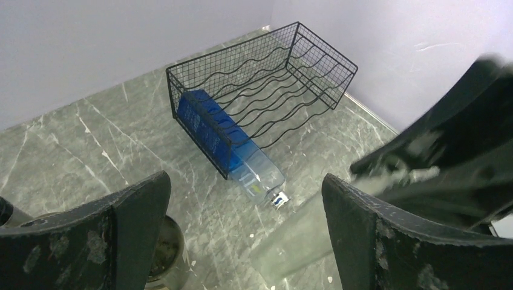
**Question:** Planning a pinch grasp on the blue bottle located at <253, 170>: how wide is it (cm)?
**Answer:** 8.1

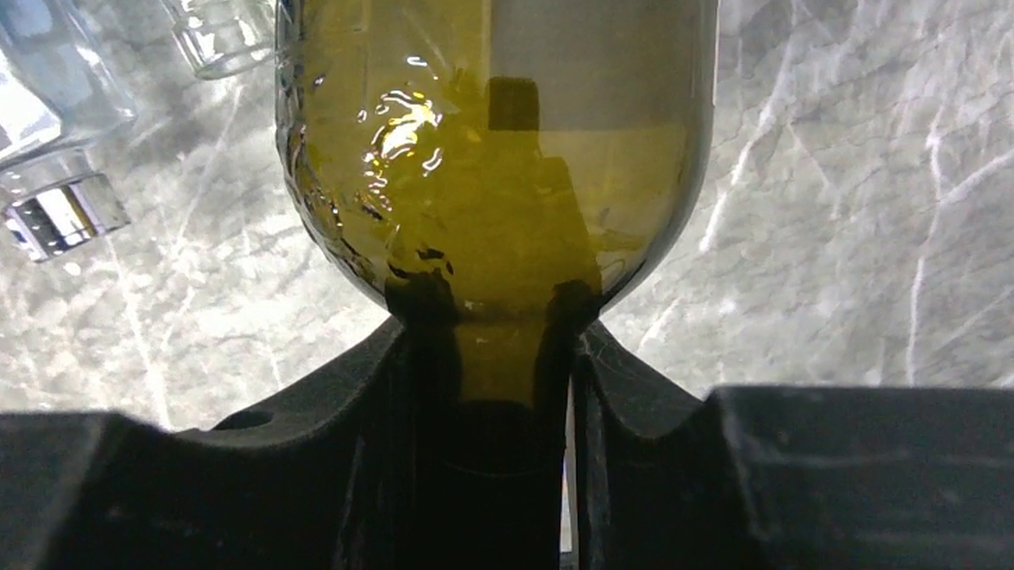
**Question:** Planning a pinch grasp on the silver cap: how wide is it (cm)?
**Answer:** 2.3

